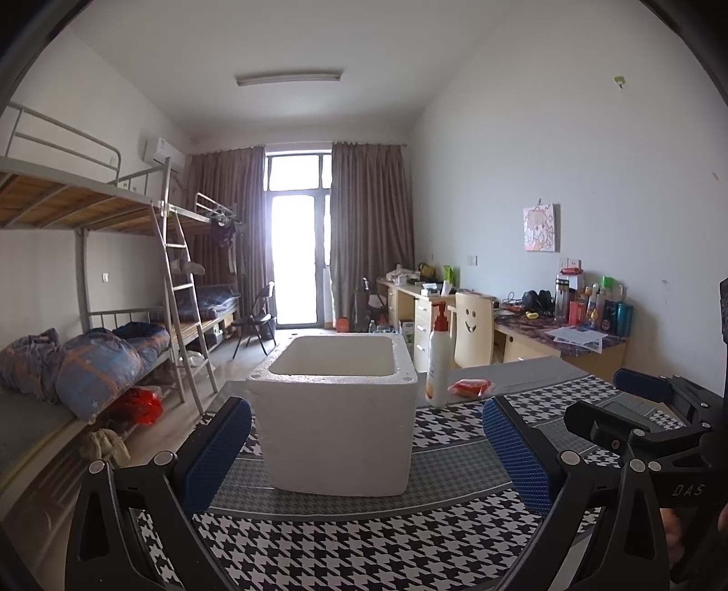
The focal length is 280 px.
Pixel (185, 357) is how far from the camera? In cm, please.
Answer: 155
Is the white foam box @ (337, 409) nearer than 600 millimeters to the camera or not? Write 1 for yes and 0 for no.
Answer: 1
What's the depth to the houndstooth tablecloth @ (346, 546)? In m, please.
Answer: 0.21
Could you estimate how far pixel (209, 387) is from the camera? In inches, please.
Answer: 80
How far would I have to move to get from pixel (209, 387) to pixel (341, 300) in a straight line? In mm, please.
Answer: 2237
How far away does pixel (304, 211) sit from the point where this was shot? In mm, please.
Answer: 3757
